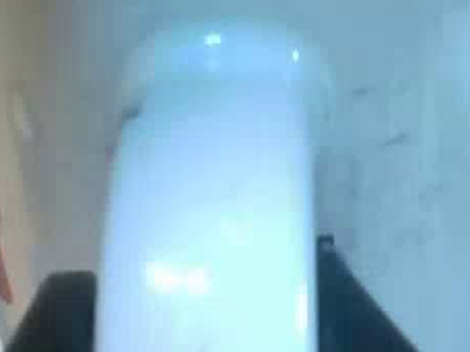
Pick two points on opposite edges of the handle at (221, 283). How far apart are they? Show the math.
True size ~ 1.6 cm
Opposite edges: (99, 281), (312, 286)
Size in the image = sqrt((312 - 99)**2 + (286 - 281)**2) = 213 px
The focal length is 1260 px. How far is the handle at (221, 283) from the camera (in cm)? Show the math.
Distance = focal length * true size / size in the image = 1260 * 1.6 / 213 = 9.5 cm
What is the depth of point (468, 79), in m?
0.125
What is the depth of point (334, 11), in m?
0.117
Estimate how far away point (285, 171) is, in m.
0.101
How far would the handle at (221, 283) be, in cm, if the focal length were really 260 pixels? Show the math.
Distance = focal length * true size / size in the image = 260 * 1.6 / 213 = 2.0 cm
